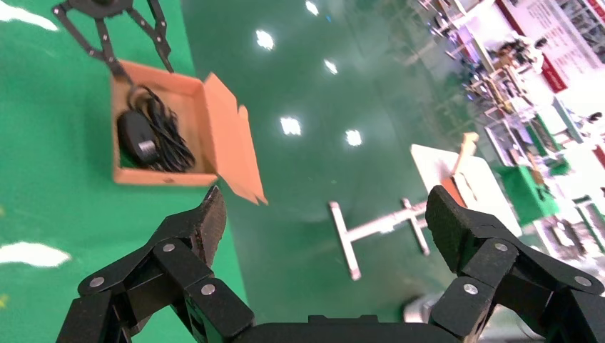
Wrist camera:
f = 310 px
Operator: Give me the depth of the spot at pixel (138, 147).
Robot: 570 millimetres.
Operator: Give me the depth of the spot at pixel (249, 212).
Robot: 722 millimetres.
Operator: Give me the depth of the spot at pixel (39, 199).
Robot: 456 millimetres.
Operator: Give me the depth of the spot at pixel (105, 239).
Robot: 491 millimetres.
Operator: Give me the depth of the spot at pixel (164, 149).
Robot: 614 millimetres.
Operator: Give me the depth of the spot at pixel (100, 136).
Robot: 551 millimetres.
